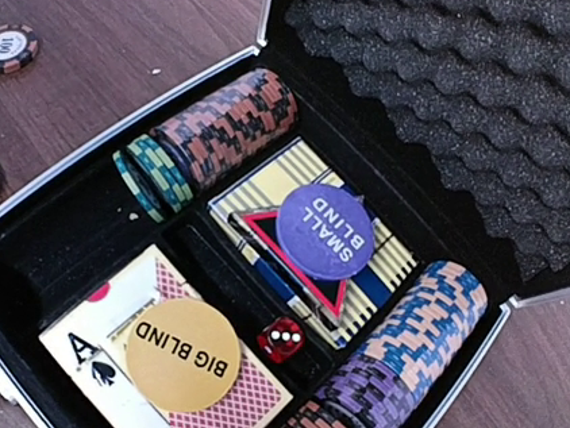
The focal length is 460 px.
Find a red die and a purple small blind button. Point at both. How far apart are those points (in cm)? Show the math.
Red die: at (281, 340), depth: about 20.4 cm
Purple small blind button: at (327, 231), depth: about 20.1 cm
Gap across the image: about 5.3 cm
Depth gap = 20.4 - 20.1 = 0.3 cm
Total distance = sqrt(gap across the image^2 + depth gap^2) = sqrt(5.3^2 + 0.3^2) = 5.3 cm
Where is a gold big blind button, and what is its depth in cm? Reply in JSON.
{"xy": [184, 354], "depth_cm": 18.4}
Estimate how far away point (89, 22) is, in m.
0.26
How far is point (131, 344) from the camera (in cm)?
18.1
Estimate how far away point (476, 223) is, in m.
0.21
